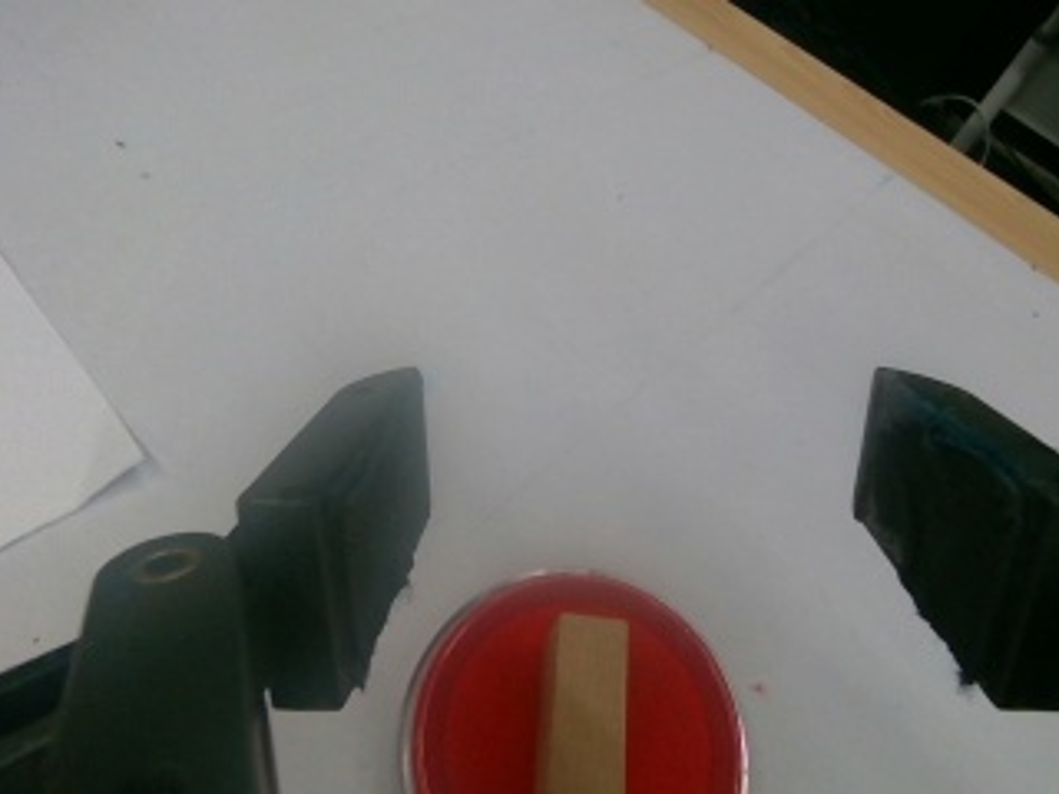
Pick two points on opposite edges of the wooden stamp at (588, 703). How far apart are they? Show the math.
Physical size ≈ 1.6 cm
Endpoints: (546, 702), (625, 705)
Size in pixels = √((625 - 546)² + (705 - 702)²) = 79 px
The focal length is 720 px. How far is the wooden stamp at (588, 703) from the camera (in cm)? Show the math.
Distance from the camera = focal length × physical size / size in pixels = 720 × 1.6 / 79 = 14.6 cm
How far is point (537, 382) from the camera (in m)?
0.23
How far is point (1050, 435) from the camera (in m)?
0.28
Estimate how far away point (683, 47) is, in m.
0.38
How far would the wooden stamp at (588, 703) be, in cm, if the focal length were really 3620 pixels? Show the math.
Distance from the camera = focal length × physical size / size in pixels = 3620 × 1.6 / 79 = 73.3 cm
